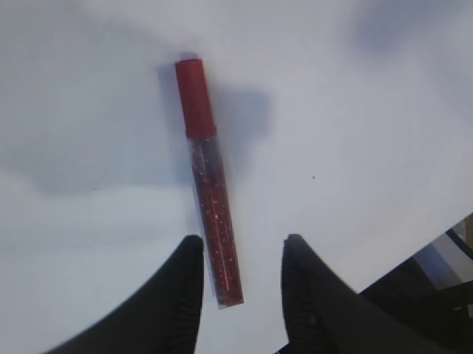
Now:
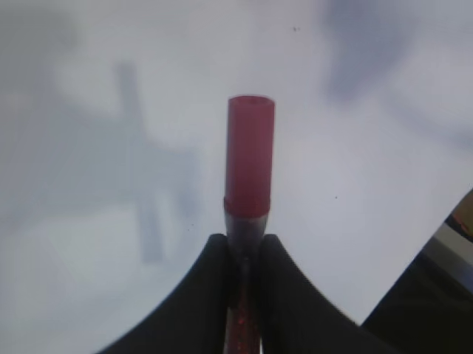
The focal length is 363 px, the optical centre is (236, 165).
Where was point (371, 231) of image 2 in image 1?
[343, 228]
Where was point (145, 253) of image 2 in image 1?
[5, 212]
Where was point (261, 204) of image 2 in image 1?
moved
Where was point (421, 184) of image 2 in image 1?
[428, 178]
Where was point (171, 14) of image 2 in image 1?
out of view
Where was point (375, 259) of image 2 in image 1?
[338, 262]
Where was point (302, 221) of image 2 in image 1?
[253, 202]
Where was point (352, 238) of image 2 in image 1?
[316, 234]
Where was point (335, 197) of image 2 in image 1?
[307, 177]
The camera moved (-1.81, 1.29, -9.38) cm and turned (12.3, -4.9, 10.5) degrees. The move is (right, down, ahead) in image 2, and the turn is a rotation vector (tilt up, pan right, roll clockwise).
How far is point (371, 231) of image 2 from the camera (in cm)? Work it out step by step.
Match in image 1: (343, 228)
Lens distortion: small
Without the rotation = (343, 228) rotated by (-12.3, 4.9, -10.5) degrees = (403, 290)
Parallax in y = 290 - 231 = 59 px
Pixels from centre = 290 - 165 = 125 px
Depth = (focal length * move down - pixels from centre * move ahead) / parallax = (363 * 1.29 - 125 * (-9.38)) / 59 = (468.27 - (-1172.5)) / 59 = 1640.77 / 59 = 27.8 cm
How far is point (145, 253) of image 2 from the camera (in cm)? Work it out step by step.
Match in image 1: (5, 212)
Lens distortion: small
Without the rotation = (5, 212) rotated by (-12.3, 4.9, -10.5) degrees = (53, 330)
Parallax in x = 53 - 145 = -92 px
Pixels from centre = 53 - 236 = -183 px
Depth = (focal length * move right - pixels from centre * move ahead) / parallax = (363 * (-1.81) - (-183) * (-9.38)) / (-92) = (-657.03 - 1716.54) / (-92) = -2373.57 / (-92) = 25.8 cm
